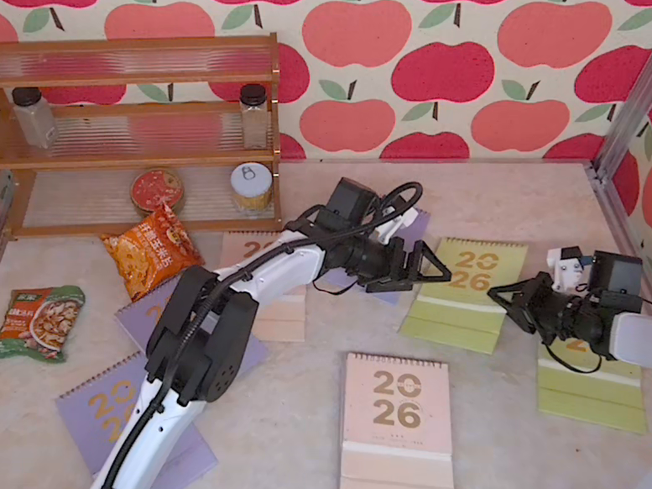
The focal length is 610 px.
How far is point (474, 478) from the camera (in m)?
0.841
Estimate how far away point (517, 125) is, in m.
1.204
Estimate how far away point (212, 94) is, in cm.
115.6
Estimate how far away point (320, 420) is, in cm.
89.8
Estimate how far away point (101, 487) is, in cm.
66.0
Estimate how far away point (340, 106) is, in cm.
117.4
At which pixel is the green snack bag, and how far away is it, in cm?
(41, 322), 98.0 cm
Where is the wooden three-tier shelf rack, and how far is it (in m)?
(90, 135), 1.169 m
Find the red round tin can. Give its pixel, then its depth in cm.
(153, 186), 113.5 cm
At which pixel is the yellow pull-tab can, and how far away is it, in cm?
(250, 181), 111.7 cm
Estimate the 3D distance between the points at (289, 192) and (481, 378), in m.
0.482
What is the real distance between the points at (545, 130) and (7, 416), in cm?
108.7
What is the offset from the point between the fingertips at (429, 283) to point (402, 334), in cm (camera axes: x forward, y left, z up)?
1.5, 4.0, -8.4
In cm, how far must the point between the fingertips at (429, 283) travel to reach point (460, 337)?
9.7
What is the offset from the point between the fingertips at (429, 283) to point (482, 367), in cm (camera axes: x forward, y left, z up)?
-2.3, -7.6, -12.8
